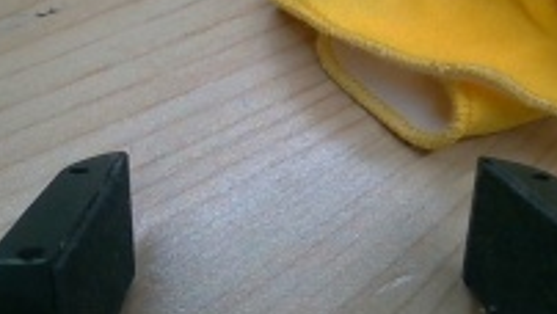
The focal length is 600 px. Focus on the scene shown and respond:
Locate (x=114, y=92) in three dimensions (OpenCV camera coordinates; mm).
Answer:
(-35, -14, 125)

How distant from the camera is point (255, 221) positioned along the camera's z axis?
4.38 inches

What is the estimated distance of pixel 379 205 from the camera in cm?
11.5

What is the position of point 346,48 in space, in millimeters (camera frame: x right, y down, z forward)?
(14, -22, 125)

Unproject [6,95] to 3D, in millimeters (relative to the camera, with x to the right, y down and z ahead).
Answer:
(-57, -13, 123)

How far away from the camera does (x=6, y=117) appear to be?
0.394ft

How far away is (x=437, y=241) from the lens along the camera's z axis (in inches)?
4.40

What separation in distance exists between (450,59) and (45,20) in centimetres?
8.8

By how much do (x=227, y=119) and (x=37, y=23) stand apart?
0.168 ft

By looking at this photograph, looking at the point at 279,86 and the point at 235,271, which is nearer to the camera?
the point at 235,271

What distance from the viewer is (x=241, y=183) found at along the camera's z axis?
11.5cm

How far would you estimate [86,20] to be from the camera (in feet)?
0.441

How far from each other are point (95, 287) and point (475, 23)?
88 millimetres

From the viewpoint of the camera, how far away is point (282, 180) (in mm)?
116

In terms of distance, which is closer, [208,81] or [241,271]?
[241,271]

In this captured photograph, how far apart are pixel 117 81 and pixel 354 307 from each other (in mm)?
67

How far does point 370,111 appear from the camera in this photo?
12.5cm

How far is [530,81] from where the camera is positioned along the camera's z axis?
10.9 centimetres

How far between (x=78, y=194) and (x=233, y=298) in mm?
37

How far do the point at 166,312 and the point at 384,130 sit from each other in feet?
0.183
